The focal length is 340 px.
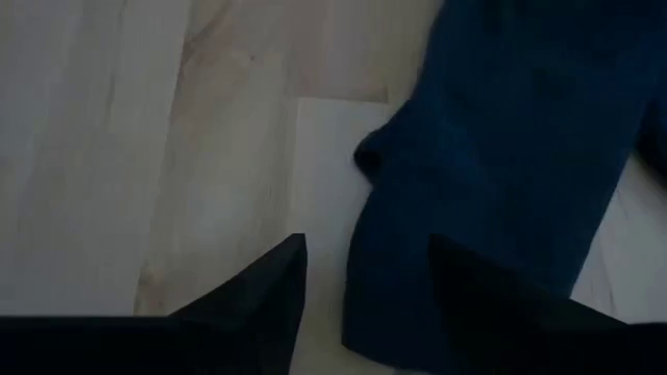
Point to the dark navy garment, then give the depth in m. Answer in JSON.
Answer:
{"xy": [500, 156], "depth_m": 0.141}

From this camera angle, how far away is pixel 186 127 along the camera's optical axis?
138mm

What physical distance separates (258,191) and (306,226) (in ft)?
0.078

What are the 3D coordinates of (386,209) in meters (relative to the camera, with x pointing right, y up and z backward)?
(0.021, -0.008, -0.129)

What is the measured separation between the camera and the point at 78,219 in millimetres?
122

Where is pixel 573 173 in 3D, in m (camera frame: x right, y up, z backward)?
(0.102, 0.007, -0.141)

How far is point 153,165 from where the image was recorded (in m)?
0.132

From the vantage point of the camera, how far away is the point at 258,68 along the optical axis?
151mm

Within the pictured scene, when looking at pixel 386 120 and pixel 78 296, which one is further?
pixel 386 120

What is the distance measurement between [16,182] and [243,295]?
0.119 metres

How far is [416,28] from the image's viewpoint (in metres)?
0.169

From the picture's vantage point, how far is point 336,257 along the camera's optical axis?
0.130 meters

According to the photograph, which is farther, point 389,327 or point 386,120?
point 386,120

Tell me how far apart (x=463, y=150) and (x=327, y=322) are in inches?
3.42

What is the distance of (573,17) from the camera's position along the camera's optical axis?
166 millimetres

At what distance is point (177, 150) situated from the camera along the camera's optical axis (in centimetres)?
13.5
